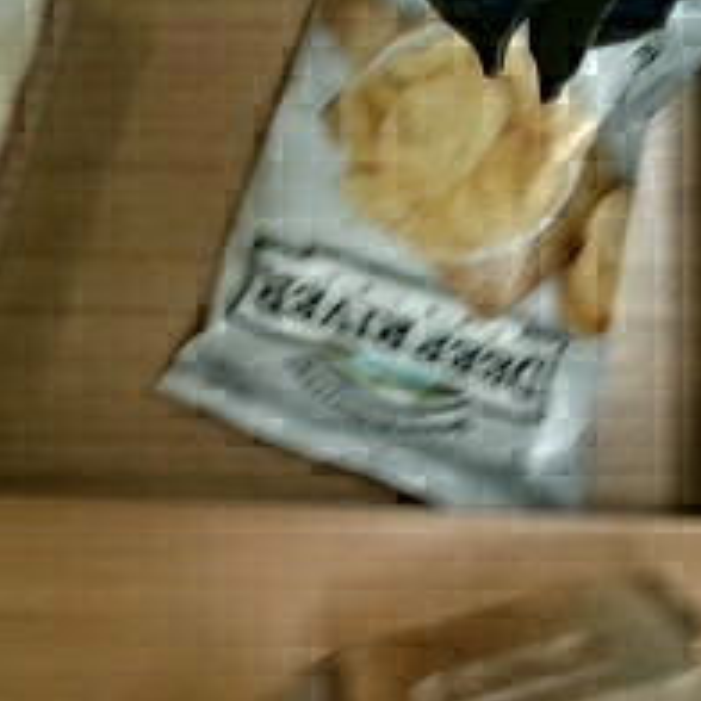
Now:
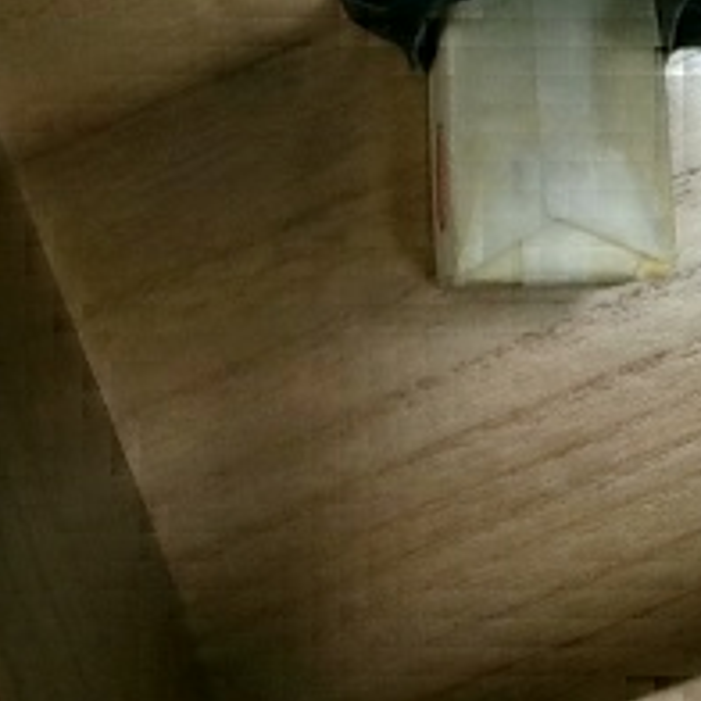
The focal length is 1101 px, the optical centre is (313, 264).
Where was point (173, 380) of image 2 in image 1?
out of view
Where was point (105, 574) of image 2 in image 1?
out of view
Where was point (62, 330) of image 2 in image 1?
out of view
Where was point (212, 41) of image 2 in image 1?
out of view
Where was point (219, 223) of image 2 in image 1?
out of view
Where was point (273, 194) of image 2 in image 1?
out of view
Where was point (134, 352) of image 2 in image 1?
out of view
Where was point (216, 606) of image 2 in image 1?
out of view
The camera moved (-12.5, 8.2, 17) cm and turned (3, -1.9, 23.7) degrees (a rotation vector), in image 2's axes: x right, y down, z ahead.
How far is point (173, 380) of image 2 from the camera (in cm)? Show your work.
In image 1: out of view, so can't triangulate
Estimated depth ≈ 19.5 cm
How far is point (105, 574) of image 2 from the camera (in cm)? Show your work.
In image 1: out of view, so can't triangulate
Estimated depth ≈ 16.1 cm
